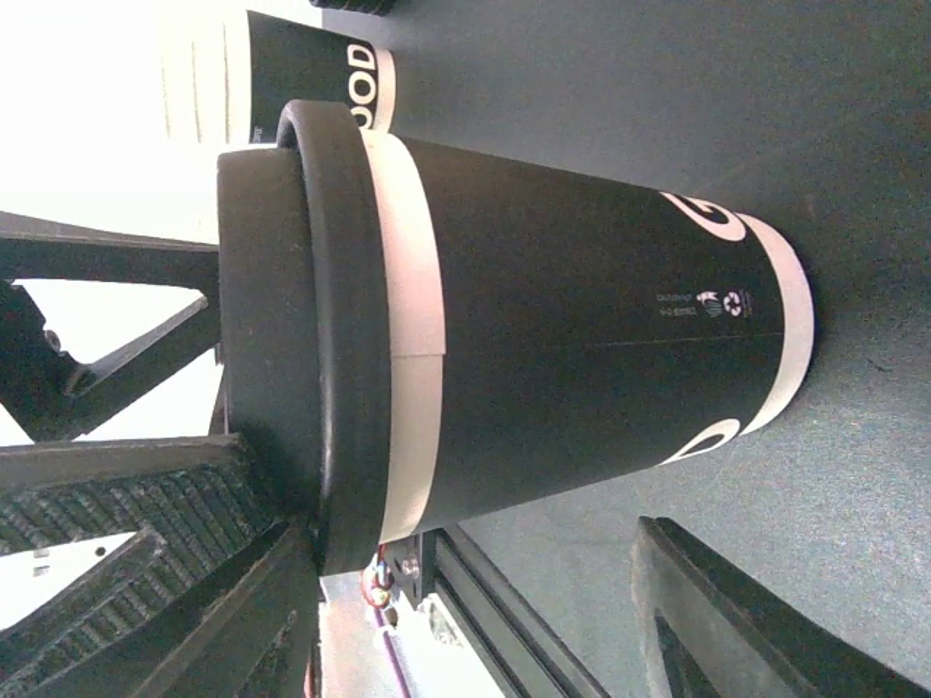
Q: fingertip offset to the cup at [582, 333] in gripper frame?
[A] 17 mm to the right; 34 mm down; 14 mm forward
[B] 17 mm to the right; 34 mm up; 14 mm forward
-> [B] 17 mm to the right; 34 mm up; 14 mm forward
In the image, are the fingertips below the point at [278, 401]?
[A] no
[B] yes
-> [B] yes
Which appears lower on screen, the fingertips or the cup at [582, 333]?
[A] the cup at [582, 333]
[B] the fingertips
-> [B] the fingertips
